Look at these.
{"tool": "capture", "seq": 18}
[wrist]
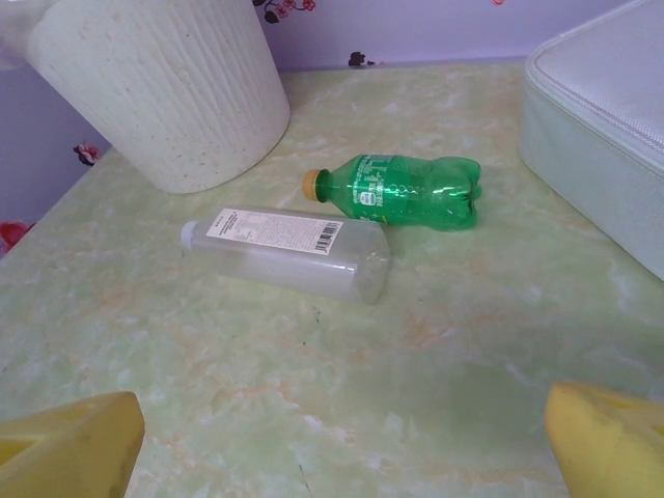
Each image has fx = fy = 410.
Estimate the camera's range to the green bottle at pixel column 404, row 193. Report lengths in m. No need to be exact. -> About 0.32 m.
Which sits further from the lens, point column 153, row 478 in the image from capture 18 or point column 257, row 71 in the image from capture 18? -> Point column 257, row 71 in the image from capture 18.
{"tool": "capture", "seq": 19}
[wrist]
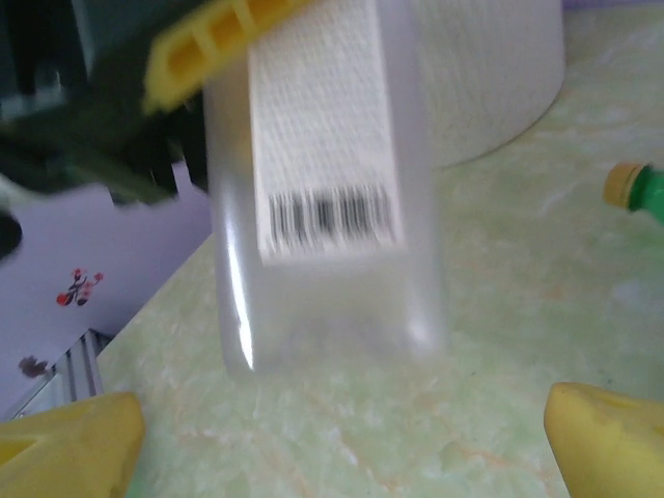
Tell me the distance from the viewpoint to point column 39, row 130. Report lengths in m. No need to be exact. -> About 0.09 m.
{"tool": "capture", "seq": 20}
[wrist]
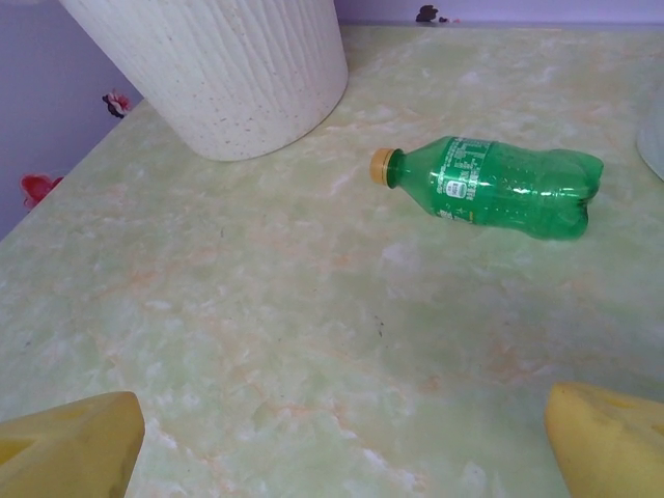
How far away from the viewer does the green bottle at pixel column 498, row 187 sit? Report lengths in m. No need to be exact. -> About 0.26 m.
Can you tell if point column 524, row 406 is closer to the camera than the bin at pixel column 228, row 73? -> Yes.
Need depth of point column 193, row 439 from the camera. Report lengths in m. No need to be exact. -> About 0.29 m.
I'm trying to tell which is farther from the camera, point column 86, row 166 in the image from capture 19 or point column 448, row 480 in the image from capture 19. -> Point column 448, row 480 in the image from capture 19.
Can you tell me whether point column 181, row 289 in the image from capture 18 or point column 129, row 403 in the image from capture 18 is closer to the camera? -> Point column 129, row 403 in the image from capture 18.
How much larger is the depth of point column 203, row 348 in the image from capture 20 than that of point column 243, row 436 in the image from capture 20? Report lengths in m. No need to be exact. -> About 0.05 m.
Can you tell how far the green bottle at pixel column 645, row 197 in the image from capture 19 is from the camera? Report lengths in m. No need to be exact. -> About 0.25 m.
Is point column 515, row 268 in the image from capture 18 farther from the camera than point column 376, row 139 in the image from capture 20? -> No.
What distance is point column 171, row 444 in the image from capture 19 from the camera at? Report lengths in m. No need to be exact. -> About 0.39 m.
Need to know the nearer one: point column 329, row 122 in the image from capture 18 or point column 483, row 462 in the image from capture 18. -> Point column 483, row 462 in the image from capture 18.
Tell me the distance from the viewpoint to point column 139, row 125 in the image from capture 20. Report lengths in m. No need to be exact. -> About 0.56 m.
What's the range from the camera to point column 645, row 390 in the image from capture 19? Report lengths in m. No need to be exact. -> About 0.23 m.
